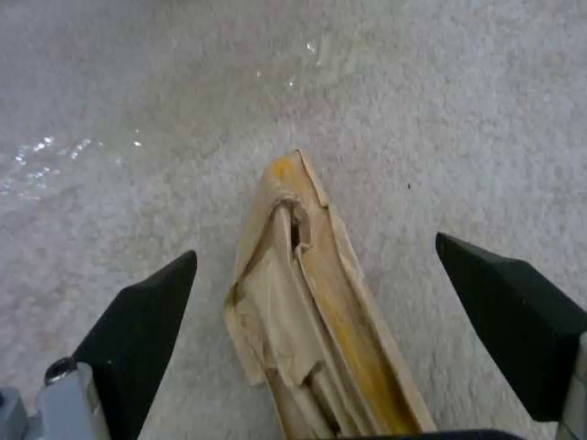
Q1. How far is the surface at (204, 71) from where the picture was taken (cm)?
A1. ~23.1 cm

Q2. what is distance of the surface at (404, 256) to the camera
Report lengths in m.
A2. ~0.181 m

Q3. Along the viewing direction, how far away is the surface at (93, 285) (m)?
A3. ~0.167 m

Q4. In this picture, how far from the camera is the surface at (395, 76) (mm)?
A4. ~238 mm

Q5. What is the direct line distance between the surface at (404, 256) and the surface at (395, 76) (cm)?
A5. ~11.7 cm

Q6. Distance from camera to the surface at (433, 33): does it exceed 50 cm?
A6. no

